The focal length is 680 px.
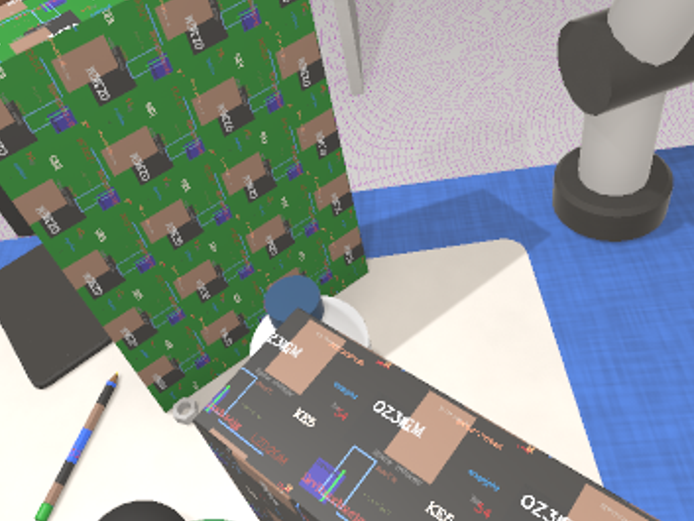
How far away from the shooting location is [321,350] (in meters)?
0.250

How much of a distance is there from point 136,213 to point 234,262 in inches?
3.48

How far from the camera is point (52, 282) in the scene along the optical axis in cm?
58.7

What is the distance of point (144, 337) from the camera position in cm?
43.8

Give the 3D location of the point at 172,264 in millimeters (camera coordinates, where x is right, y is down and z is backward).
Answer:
(-108, 2, -416)

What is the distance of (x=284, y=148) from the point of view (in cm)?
41.8

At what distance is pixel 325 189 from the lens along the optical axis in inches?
18.21

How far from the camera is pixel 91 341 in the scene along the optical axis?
53.8 cm

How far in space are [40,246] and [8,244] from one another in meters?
0.047

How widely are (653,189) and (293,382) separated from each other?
1.225 feet

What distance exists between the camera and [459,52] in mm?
2231

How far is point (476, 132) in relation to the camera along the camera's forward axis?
196.6cm

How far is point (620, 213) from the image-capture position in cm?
50.7

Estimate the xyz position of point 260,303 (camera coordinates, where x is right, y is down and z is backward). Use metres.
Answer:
(-0.062, 0.031, -0.489)

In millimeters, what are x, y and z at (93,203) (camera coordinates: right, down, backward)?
(-136, -30, -357)
